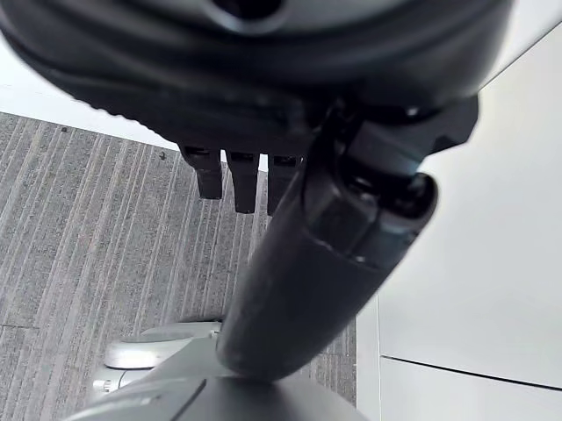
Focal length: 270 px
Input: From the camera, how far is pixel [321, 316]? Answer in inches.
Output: 2.6 inches
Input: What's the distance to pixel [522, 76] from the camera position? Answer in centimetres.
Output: 35.0 centimetres
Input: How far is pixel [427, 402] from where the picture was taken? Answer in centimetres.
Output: 43.0 centimetres
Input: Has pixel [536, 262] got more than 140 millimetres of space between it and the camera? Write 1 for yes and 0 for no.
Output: 1
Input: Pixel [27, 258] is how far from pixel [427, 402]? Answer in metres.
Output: 0.797 metres
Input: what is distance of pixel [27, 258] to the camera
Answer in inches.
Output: 21.6 inches
